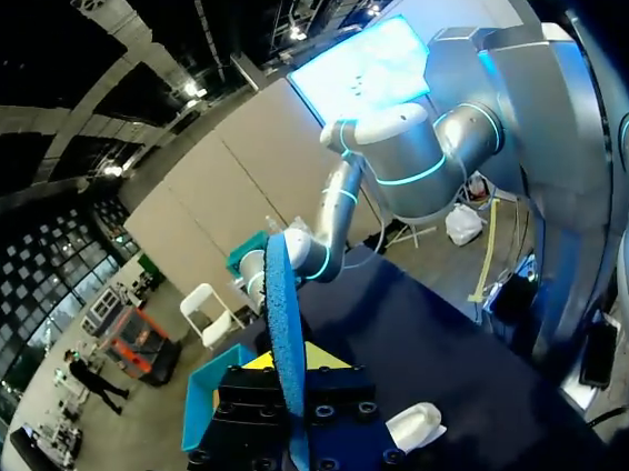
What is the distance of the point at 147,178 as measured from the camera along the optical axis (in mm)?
5691

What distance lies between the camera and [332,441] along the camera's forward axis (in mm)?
49

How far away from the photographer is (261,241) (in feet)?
5.956

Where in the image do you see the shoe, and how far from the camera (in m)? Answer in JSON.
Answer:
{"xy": [418, 427], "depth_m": 0.319}

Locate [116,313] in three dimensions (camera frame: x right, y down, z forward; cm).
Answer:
(-263.4, 99.5, 216.5)

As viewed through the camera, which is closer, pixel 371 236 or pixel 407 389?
pixel 407 389

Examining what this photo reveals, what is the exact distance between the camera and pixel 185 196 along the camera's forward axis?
2.087 meters

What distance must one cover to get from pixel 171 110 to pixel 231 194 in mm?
5293

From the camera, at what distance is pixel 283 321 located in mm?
67

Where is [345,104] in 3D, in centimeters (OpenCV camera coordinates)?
(25.1, -102.4, 162.8)

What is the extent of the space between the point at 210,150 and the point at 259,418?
2282mm

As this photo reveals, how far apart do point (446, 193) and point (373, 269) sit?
0.658 meters

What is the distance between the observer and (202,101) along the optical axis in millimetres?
5251

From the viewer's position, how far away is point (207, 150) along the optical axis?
1.941m

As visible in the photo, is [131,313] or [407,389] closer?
[407,389]

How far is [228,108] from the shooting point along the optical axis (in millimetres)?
5694

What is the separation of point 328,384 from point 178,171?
2.439m

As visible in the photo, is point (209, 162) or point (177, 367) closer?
point (209, 162)

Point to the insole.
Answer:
[281,303]
